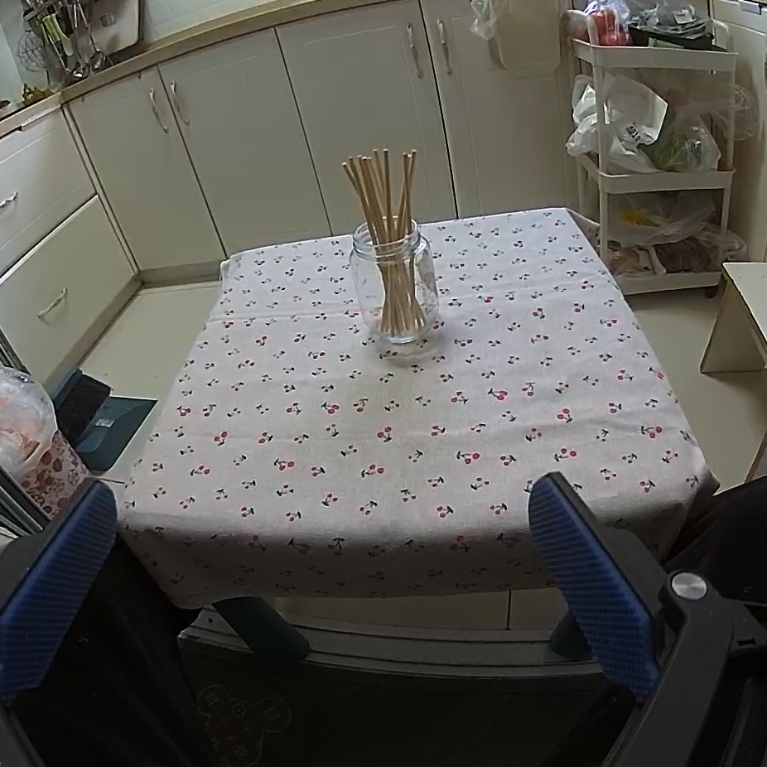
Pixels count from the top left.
Q: How wide is the jar at x=391, y=274 from the gripper's point of view, in cm? A rough figure will do. Tell me briefly.
A: That'd be about 8 centimetres.
Q: how far away is the jar at x=391, y=274 from the camera in this shot
Answer in cm. A rough figure will do. Tell me briefly.
A: That's 49 centimetres.
Q: How far does the cloth at x=312, y=457 lie from the point of view of this shot, in cm? A rough figure will do. Tell me briefly.
A: The depth is 44 centimetres.
